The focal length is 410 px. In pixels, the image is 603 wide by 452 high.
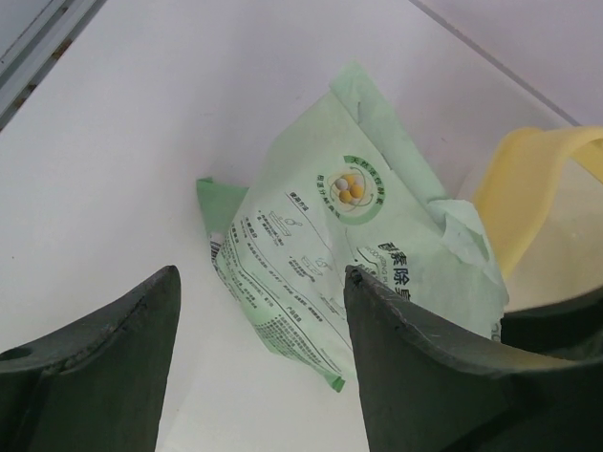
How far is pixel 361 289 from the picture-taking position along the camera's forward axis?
0.123 meters

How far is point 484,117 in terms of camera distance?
63.3 cm

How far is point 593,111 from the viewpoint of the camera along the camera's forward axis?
708 mm

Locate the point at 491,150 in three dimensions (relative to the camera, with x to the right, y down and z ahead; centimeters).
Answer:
(27.5, -11.0, 62.4)

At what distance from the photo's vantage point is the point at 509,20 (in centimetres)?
62.4

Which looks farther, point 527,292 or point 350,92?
point 527,292

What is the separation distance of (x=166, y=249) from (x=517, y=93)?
1.947 ft

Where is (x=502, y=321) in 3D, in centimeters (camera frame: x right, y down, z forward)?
(12.6, 6.1, 27.0)

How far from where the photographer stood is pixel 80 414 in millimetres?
66

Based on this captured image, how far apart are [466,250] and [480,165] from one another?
0.413m

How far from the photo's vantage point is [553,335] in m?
0.252

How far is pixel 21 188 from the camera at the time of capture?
36.4cm

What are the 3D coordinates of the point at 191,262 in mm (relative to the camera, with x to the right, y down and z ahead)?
(-115, 38, 417)

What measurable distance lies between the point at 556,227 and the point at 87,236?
638mm

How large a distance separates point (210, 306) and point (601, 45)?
0.645 meters

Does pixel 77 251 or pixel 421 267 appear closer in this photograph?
pixel 421 267

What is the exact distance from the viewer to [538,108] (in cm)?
68.7

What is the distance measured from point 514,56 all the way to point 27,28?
2.236 ft

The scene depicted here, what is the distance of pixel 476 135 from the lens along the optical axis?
2.030 feet

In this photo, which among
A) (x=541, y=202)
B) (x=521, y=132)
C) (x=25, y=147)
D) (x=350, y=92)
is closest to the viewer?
(x=350, y=92)

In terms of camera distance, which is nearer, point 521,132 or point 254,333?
point 254,333

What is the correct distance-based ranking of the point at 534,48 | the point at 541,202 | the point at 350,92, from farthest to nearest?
the point at 534,48
the point at 541,202
the point at 350,92

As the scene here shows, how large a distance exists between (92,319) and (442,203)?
20.1 centimetres
